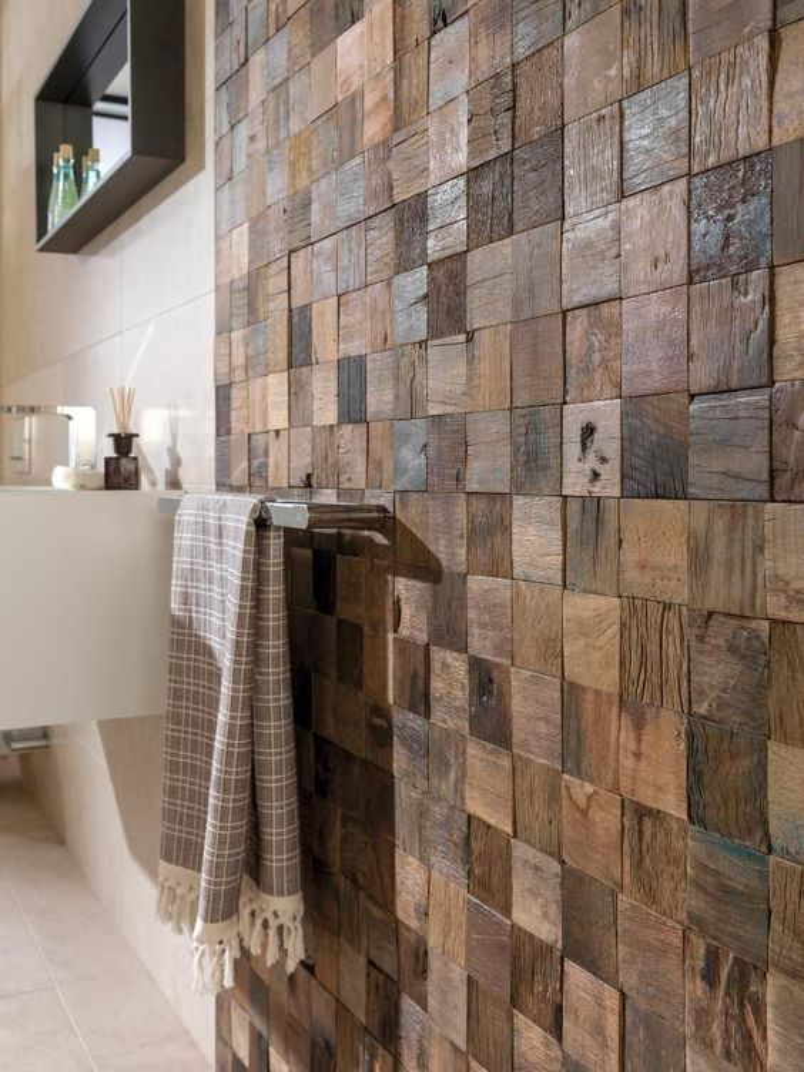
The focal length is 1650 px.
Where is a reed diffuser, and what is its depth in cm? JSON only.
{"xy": [123, 445], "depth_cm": 262.4}
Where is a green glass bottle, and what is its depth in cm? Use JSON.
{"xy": [66, 184], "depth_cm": 307.3}
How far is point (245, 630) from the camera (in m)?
2.047
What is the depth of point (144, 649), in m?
2.416
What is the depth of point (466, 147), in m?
1.860
